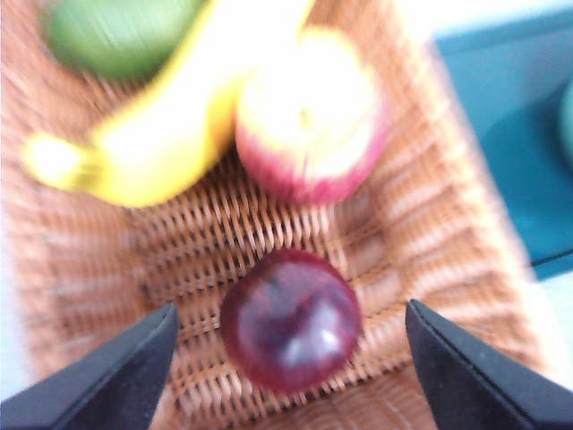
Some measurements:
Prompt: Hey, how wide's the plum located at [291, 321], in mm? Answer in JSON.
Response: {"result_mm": 55}

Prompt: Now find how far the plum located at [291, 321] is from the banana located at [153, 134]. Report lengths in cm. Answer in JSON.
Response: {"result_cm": 9.7}

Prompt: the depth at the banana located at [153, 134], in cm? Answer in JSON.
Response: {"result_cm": 17.4}

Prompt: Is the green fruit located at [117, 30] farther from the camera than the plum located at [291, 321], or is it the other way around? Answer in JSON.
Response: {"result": "green fruit"}

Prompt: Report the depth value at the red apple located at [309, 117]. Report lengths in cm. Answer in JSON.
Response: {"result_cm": 17.0}

